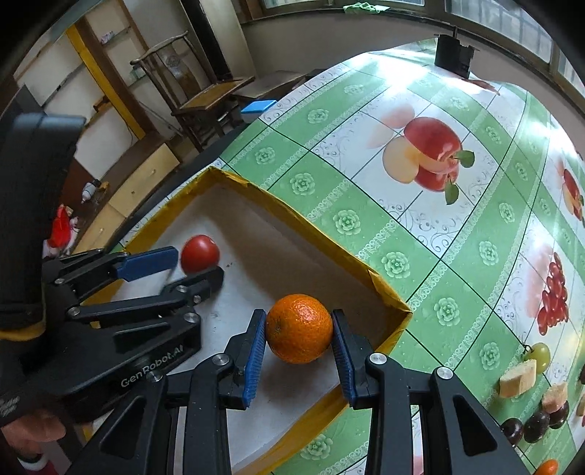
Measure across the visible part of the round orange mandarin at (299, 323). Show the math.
Physical size ≈ 3.6 cm
Edges: (299, 293), (299, 364)
Apparent size = 364 − 293 = 71 px
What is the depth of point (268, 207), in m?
0.144
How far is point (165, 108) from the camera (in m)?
1.287
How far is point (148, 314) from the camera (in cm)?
8.7
